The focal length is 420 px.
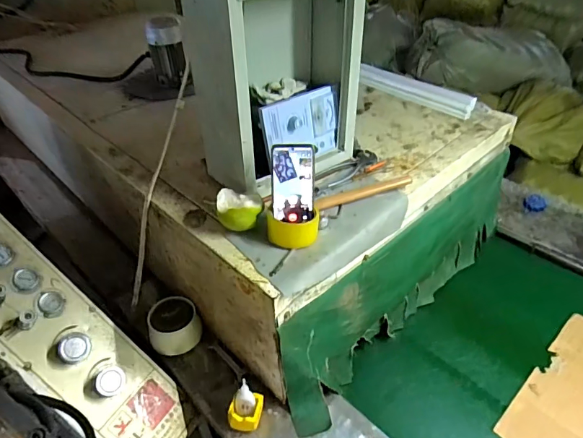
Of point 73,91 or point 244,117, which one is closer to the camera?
point 244,117

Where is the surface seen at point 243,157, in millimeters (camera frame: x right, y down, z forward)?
(-90, -115, 791)

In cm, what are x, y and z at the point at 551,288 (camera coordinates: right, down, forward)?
(74.6, 19.8, 121.4)

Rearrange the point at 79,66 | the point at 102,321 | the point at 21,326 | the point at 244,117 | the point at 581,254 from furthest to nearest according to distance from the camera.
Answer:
the point at 79,66
the point at 581,254
the point at 102,321
the point at 21,326
the point at 244,117

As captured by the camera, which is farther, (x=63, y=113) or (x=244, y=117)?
(x=63, y=113)

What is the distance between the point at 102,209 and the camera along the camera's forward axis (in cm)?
129.2

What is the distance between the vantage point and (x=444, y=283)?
3.936ft

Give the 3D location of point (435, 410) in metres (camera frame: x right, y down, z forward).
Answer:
(0.313, 0.415, 0.921)

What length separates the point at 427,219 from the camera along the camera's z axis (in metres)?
0.991

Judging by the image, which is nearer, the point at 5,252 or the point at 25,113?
the point at 5,252

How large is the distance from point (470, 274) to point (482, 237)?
4.81 inches

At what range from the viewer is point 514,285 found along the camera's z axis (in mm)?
1228

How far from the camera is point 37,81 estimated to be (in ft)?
4.859

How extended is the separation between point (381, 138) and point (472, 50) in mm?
1405

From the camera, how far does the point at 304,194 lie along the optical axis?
76.5 cm

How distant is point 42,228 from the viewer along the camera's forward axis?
1453 millimetres

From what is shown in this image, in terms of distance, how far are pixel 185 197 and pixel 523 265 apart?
39.15 inches

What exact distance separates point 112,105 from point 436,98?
3.215 feet

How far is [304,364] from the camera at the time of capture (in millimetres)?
828

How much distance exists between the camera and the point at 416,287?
108.4cm

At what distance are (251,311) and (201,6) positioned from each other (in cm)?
52.5

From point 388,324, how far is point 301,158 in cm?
51.4

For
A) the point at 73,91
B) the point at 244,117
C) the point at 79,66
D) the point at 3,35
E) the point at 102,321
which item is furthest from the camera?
the point at 3,35
